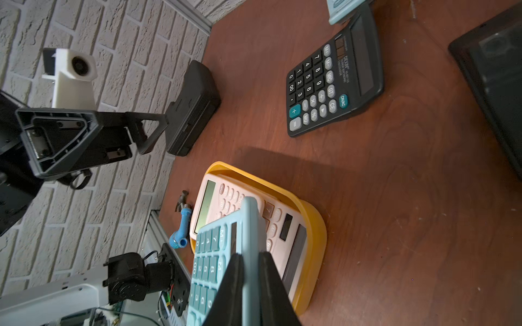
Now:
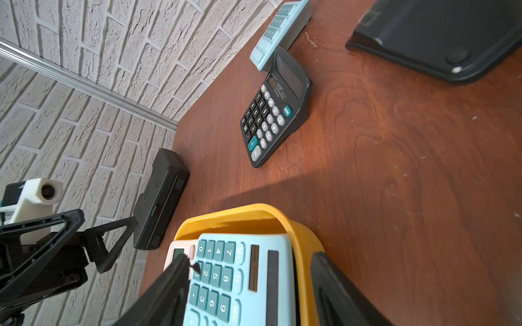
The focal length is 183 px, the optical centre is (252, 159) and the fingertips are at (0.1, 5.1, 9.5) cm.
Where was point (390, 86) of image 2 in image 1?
[463, 130]
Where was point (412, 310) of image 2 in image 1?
[369, 296]
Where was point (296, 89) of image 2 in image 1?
[364, 82]
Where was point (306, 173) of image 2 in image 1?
[336, 168]
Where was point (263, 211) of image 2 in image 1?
[287, 196]
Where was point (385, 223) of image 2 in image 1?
[382, 242]
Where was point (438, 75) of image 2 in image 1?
[511, 159]
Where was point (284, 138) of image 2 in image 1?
[328, 123]
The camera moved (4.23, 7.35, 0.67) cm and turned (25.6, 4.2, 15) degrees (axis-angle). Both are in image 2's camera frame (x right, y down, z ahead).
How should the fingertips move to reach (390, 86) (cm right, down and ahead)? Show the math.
Match in image 1: (463, 130)
Lens distortion: small
With the camera's turn undone = (463, 130) rotated by (-25.6, -4.2, -15) degrees = (426, 164)
Parallax in y = 164 - 86 = 78 px
Pixels from centre = 164 - 159 = 5 px
Depth = (focal length × move down - pixels from centre × move ahead) / parallax = (183 × 7.35 - 5 × 0.67) / 78 = (1345.05 - 3.35) / 78 = 1341.7 / 78 = 17.2 cm
Right of the camera ≈ 13.0 cm
Down from the camera ≈ -6.5 cm
From the fingertips = (right, down, depth) - fingertips = (13.0, -6.5, 17.2) - (0.1, 5.1, 9.5) = (12.9, -11.6, 7.7) cm
Between the fingers? no
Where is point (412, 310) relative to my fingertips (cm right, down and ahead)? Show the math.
Match in image 1: (369, 296)
Lens distortion: small, but non-square pixels can throw off triangulation
Estimated depth ≈ 12.5 cm
Right of the camera ≈ 11.0 cm
Down from the camera ≈ 9.6 cm
From the fingertips = (right, down, depth) - fingertips = (11.0, 9.6, 12.5) - (0.1, 5.1, 9.5) = (10.9, 4.5, 3.0) cm
Between the fingers? no
